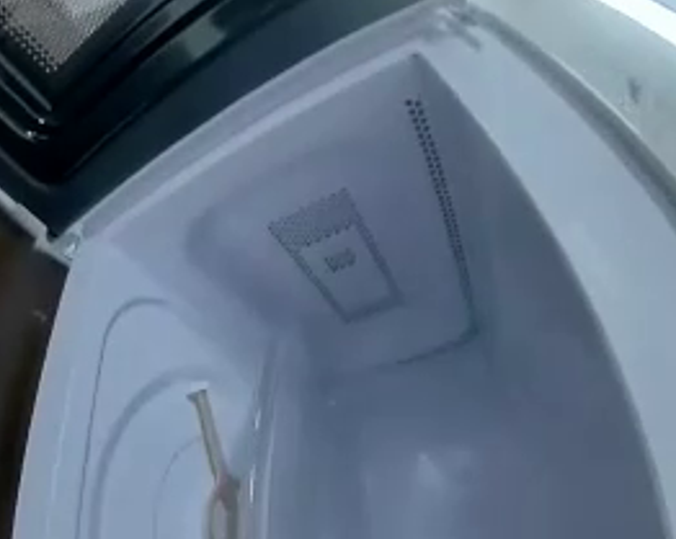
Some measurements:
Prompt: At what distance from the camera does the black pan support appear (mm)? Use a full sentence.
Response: The camera can't see the black pan support from here.

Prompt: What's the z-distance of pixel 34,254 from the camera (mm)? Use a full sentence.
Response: Pixel 34,254 lies at roughly 188 millimetres from the camera.

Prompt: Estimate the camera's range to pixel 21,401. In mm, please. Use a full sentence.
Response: From the lens, pixel 21,401 is about 147 millimetres away.

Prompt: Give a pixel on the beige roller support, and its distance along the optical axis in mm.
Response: 212,444, 209 millimetres

